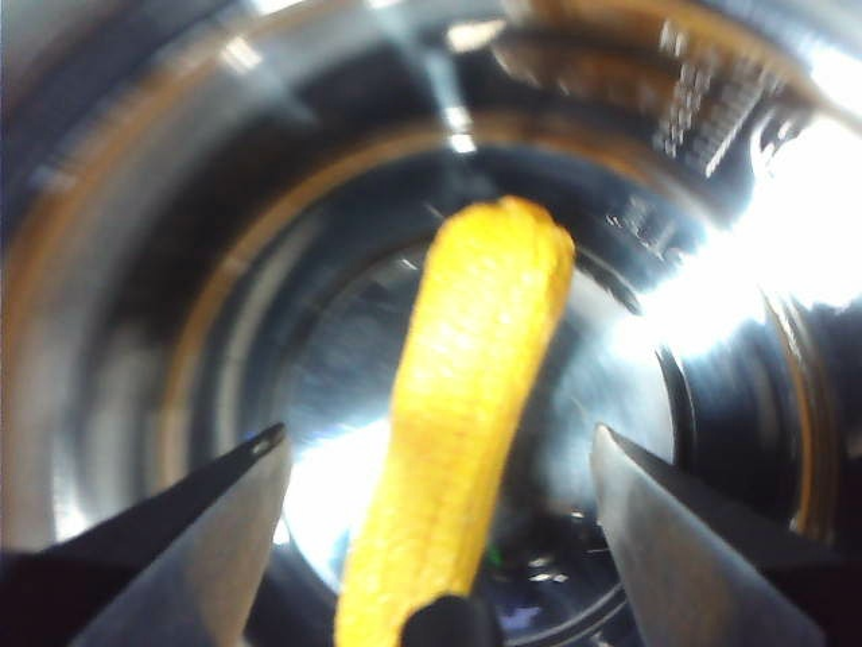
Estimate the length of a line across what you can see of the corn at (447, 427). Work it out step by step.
Real size: about 3.2 cm
Endpoints: (391, 412), (511, 444)
Size in the image = sqrt((511 - 391)^2 + (444 - 412)^2) = 124 px
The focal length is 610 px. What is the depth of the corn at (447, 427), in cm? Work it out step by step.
Distance from the camera = focal length * real size / size in the image = 610 * 3.2 / 124 = 15.7 cm
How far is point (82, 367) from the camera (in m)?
0.171
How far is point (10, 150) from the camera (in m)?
0.149
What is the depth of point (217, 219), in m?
0.188
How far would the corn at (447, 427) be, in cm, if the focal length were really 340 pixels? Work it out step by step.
Distance from the camera = focal length * real size / size in the image = 340 * 3.2 / 124 = 8.8 cm
